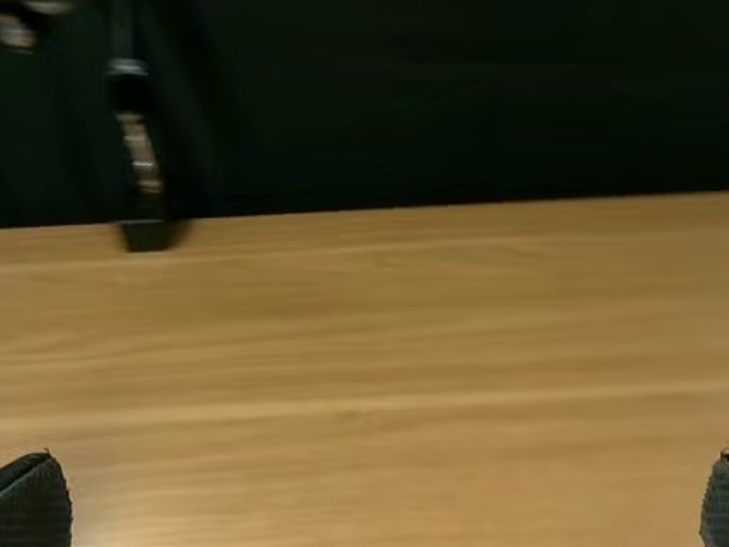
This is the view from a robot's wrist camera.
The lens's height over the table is 368 mm.
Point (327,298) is 0 mm above the table.
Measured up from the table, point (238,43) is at 131 mm.
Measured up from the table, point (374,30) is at 137 mm.
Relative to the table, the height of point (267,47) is 125 mm.
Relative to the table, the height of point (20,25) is 215 mm.
